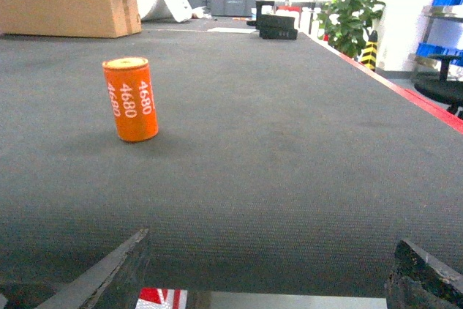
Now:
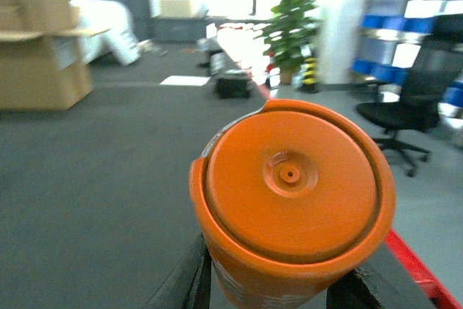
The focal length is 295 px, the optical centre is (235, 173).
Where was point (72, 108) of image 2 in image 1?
[120, 37]
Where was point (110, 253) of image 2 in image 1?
hidden
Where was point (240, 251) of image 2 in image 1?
moved
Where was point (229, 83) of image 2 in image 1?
[275, 19]
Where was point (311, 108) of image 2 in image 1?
moved
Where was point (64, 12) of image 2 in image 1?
out of view
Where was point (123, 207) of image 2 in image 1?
hidden
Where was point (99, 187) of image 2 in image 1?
hidden
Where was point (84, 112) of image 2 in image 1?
[130, 39]
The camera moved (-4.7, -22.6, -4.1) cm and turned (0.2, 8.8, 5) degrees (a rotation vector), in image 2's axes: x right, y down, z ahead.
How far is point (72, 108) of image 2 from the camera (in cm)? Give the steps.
In image 1: (120, 37)
Lens distortion: small
Without the rotation = (120, 37) rotated by (-0.2, -8.8, -5) degrees = (52, 41)
Disparity in y = 41 − 108 = -67 px
Pixels from centre = 41 − 173 = -132 px
Depth = (focal length × move down − pixels from centre × move ahead) ÷ disparity = (295 × (-22.6) − (-132) × (-4.1)) ÷ (-67) = (-6667 − 541.2) ÷ (-67) = -7208.2 ÷ (-67) = 107.6 cm
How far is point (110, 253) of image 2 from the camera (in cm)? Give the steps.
In image 1: hidden, so can't triangulate
Depth by eye ≈ 46.4 cm
